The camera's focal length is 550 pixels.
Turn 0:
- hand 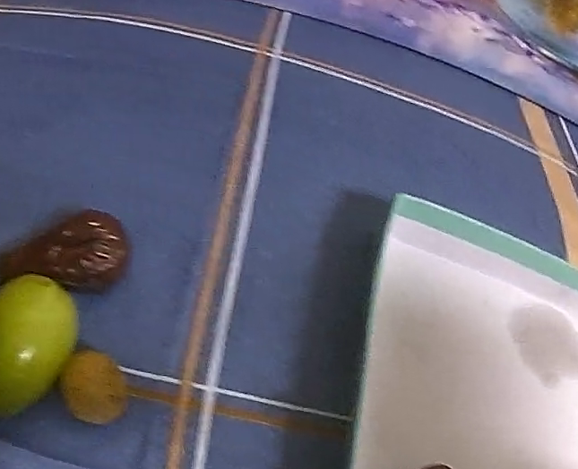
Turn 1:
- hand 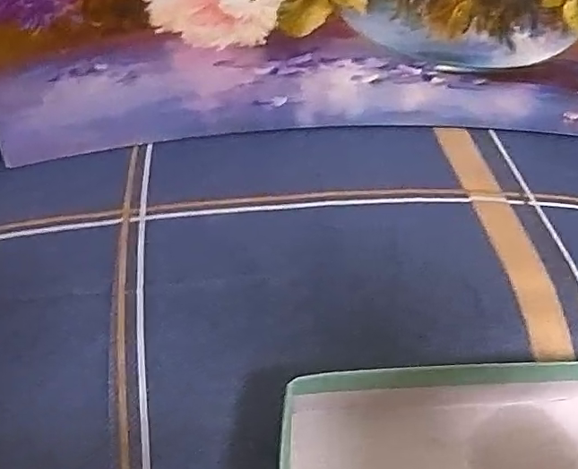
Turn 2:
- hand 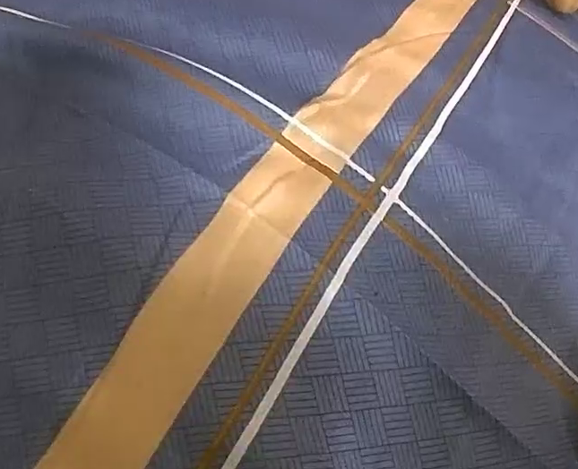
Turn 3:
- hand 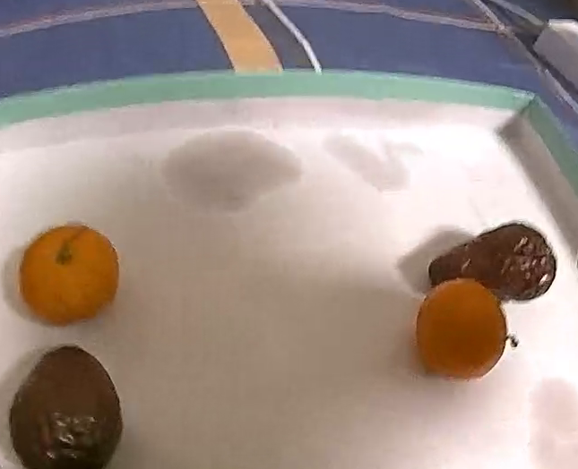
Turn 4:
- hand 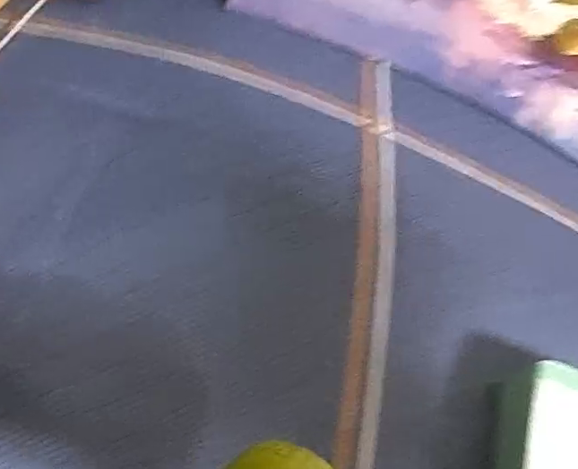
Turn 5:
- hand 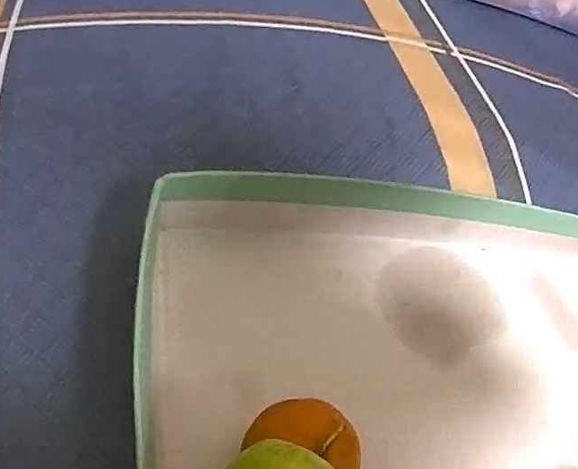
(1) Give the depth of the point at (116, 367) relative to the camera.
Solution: It's roughly 16.4 cm from the lens.
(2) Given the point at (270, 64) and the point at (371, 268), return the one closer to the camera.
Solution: The point at (371, 268) sits closer.
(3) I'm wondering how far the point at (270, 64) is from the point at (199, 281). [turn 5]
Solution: Somewhere around 11.8 cm.
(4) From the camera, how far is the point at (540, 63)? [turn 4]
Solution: Looks like 31.5 cm.
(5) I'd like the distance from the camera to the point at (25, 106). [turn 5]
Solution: It's about 20.6 cm away.
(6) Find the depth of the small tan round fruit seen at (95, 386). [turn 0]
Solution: The small tan round fruit seen at (95, 386) sits about 17.4 cm away.
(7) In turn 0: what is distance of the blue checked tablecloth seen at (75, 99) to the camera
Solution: Close to 27.4 cm.
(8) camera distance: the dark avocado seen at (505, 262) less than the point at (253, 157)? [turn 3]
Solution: Yes.
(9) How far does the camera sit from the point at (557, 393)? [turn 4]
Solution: The depth is 22.0 cm.
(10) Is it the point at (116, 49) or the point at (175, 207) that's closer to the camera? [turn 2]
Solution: The point at (175, 207), I think.
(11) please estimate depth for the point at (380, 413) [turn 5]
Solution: Estimated at 17.6 cm.
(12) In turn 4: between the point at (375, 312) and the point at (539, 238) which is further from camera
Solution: The point at (539, 238) is farther.
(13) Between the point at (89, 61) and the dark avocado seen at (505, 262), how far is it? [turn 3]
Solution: 23.0 cm or so.
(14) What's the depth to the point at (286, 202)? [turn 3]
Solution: That's 23.4 cm.
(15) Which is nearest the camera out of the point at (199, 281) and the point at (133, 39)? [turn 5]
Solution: Closer: the point at (199, 281)
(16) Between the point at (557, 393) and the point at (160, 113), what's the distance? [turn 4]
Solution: About 21.7 cm, straight-line.
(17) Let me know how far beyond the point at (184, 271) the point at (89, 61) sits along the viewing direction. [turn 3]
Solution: Just about 7.4 cm.
